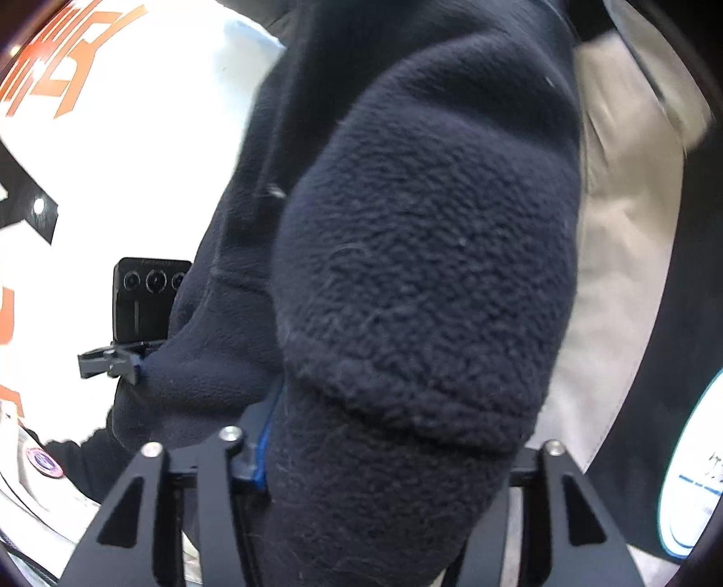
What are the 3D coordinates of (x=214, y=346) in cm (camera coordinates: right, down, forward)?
(-7.3, 2.2, 13.5)

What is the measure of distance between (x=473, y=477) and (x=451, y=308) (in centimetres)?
3.8

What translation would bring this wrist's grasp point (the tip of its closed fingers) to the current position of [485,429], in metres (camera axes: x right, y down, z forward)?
(0.026, -0.012, -0.082)

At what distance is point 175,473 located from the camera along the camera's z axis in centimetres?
6.4

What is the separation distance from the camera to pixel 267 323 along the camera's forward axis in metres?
0.139

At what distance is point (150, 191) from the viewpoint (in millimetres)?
576

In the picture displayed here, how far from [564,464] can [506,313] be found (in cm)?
5.6

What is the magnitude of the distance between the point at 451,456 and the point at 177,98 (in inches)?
40.09

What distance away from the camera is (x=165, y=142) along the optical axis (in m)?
0.575

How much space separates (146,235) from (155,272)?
1.941 ft

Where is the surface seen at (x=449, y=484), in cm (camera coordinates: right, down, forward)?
(2.2, 3.9, 4.9)

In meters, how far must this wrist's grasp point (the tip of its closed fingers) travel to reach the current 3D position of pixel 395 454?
0.078

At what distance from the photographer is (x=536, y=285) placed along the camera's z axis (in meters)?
0.050

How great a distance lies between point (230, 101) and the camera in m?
0.667

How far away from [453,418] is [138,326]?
23.0 centimetres

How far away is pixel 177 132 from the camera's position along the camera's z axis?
58.9cm

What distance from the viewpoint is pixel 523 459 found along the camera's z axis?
0.066m

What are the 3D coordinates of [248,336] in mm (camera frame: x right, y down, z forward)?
(-53, 16, 137)

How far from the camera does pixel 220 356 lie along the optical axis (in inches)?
5.24
